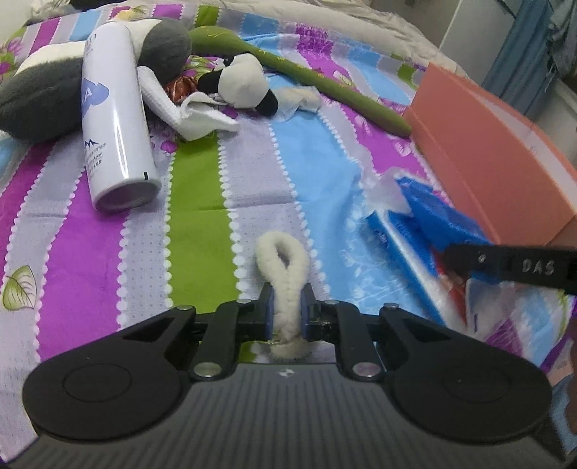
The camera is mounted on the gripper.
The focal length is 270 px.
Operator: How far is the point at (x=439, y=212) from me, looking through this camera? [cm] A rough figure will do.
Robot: I'd say 18 centimeters.
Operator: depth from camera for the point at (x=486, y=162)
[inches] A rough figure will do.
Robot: The camera is 9 inches from the point at (x=486, y=162).
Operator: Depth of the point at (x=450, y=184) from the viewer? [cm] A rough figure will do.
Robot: About 29 centimeters from the camera.
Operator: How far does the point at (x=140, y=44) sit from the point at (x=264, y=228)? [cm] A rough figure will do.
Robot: I get 27 centimeters.
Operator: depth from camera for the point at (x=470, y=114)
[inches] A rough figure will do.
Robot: Somewhere near 10 inches.
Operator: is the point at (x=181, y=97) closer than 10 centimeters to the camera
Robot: no
